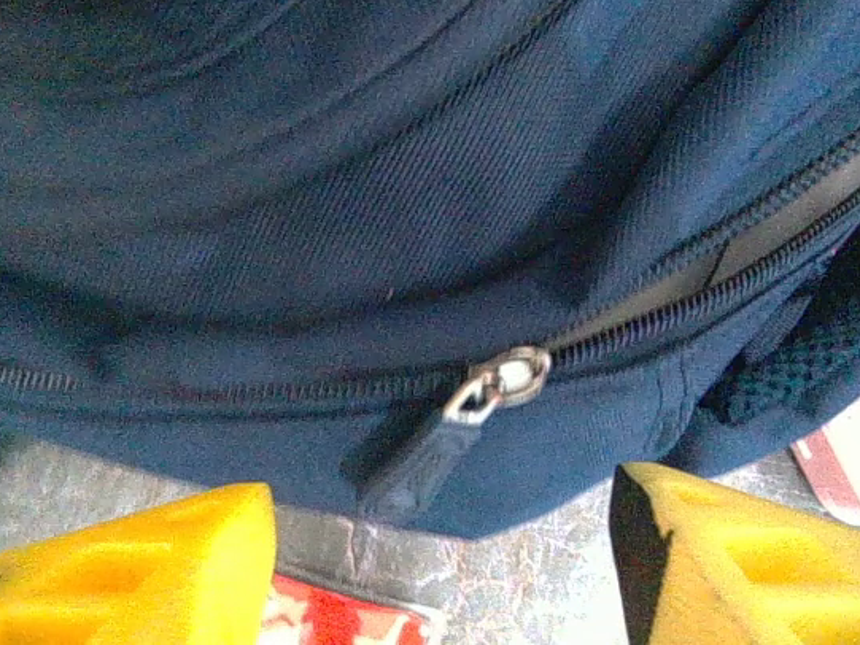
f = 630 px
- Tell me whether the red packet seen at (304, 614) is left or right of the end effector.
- Left.
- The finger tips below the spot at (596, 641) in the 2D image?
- No.
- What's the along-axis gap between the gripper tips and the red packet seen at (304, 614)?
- Around 5.8cm.
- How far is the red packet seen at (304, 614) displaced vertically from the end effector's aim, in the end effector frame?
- Down: 11.1cm.
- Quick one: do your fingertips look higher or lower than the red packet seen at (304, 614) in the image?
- Higher.
